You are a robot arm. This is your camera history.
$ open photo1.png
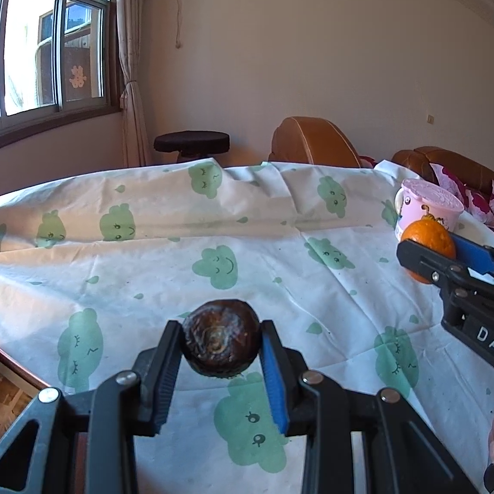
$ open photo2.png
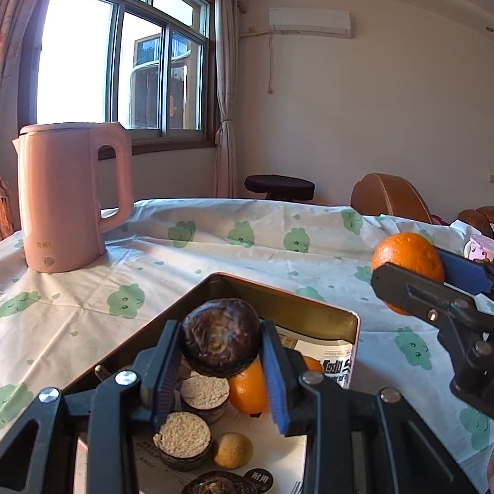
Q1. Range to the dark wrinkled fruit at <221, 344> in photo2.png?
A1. 10 cm.

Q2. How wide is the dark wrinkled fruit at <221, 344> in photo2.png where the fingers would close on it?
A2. 3 cm.

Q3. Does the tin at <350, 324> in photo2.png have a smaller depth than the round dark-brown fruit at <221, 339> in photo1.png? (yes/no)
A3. No.

